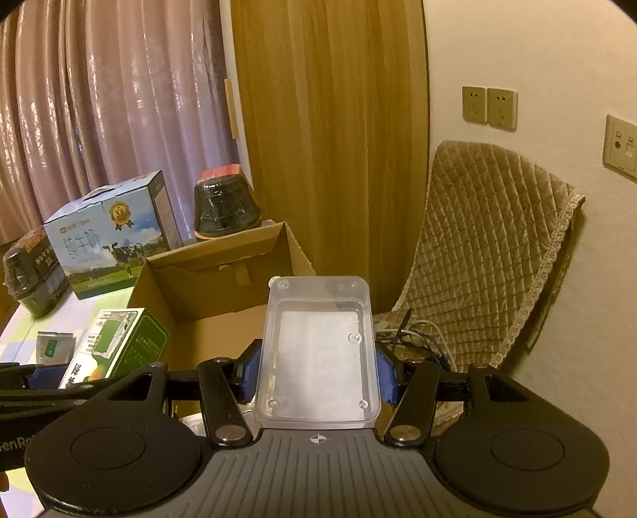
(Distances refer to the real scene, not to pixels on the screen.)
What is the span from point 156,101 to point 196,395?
5.004ft

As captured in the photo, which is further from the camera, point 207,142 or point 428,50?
point 207,142

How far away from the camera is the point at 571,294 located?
42.2cm

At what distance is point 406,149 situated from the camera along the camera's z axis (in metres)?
0.750

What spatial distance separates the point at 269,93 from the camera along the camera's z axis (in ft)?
1.901

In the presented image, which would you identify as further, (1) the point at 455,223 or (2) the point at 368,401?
(1) the point at 455,223

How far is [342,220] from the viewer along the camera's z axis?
810 millimetres

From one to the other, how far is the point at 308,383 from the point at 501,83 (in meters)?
0.675

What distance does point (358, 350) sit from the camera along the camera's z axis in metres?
0.123

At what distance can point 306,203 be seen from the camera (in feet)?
2.468

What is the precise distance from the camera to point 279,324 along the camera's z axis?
133mm

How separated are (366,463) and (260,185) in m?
0.710

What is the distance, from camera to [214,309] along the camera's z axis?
446mm

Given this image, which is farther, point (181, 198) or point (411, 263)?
point (181, 198)

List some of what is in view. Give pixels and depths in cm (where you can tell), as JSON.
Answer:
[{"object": "clear plastic case", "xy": [318, 351]}, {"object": "quilted beige cover", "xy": [489, 255], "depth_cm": 55.5}]

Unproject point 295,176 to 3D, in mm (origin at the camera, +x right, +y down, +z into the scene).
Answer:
(-53, -245, 706)

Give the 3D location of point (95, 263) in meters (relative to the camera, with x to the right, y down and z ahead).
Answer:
(-0.461, -0.026, 0.497)

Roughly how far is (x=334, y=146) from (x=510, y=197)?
0.429m
